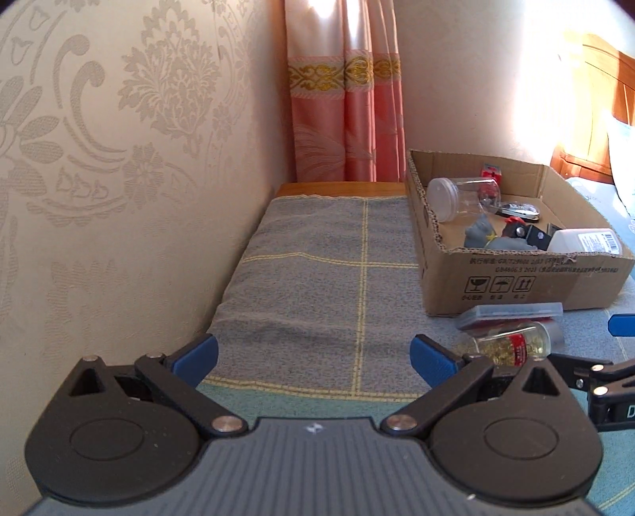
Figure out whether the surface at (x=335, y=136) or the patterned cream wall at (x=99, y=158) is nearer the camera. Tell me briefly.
The patterned cream wall at (x=99, y=158), by the look of it.
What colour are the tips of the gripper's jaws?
Blue
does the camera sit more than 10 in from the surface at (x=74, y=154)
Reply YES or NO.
NO
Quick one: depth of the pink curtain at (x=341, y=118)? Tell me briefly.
Around 18.9 in.
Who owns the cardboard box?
The photo doesn't show who owns the box, so I can't tell.
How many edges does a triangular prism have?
Nine edges
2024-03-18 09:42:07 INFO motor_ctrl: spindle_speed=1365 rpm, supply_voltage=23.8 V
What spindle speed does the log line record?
The log line records a spindle speed of 1365 rpm.
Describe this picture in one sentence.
A gripper with dark jaws and blue tips faces a bed with a grey and teal checked cover, where an open cardboard box of assorted items sits near a clear jar, beside a patterned wall and a curtain.
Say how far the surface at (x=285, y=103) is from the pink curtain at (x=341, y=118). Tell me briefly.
Around 4.4 in, point to point.
